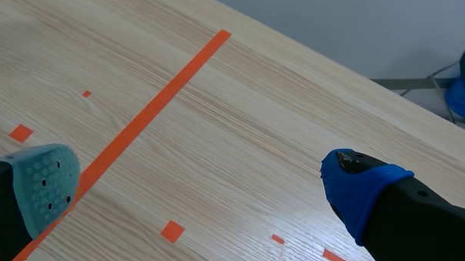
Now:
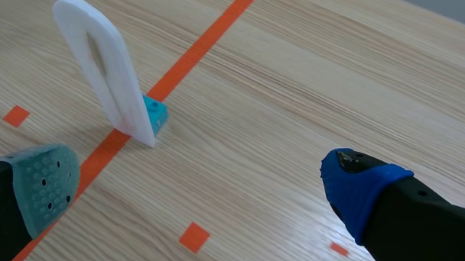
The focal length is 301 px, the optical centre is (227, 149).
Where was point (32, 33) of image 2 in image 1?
[31, 62]
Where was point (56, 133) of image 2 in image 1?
hidden
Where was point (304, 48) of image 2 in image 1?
[256, 90]
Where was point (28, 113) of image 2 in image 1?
[32, 131]
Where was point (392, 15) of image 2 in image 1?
[320, 69]
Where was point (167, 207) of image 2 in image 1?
[150, 209]
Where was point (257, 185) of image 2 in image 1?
[219, 193]
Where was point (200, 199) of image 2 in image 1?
[177, 203]
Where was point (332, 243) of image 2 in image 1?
[273, 235]
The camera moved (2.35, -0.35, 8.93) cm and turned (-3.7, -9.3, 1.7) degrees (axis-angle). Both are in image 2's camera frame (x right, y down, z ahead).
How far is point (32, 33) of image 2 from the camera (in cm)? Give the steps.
Match in image 1: (31, 62)
Lens distortion: small
With the camera's turn undone = (31, 62) rotated by (3.7, 9.3, -1.7) degrees = (89, 54)
Parallax in x = 89 - 32 = 57 px
Pixels from centre = 89 - 227 = -138 px
Depth = (focal length · move right - pixels from centre · move ahead) / parallax = (301 · 2.35 - (-138) · 8.93) / 57 = (707.35 - (-1232.34)) / 57 = 1939.69 / 57 = 34.0 cm
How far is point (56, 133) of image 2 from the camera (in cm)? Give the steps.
Match in image 1: hidden, so can't triangulate
Depth by eye ≈ 28.6 cm
